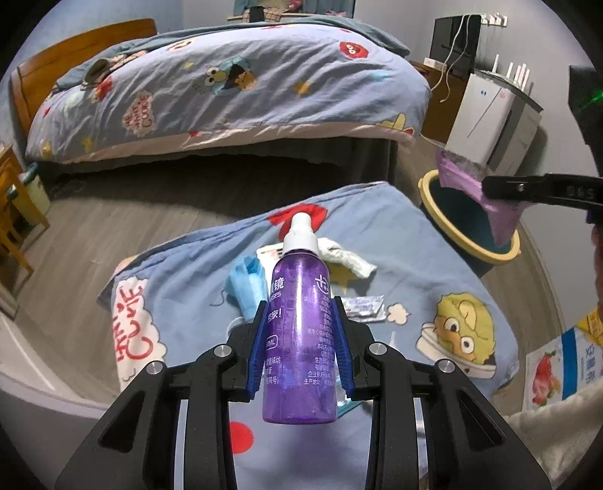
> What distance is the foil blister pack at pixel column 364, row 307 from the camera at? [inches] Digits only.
10.3
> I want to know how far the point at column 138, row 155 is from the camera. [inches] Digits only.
25.3
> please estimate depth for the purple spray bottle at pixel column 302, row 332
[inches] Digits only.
3.6
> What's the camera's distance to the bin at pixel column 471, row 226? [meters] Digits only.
0.483
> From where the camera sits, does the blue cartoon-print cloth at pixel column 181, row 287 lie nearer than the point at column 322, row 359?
no
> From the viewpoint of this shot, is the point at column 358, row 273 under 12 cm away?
no
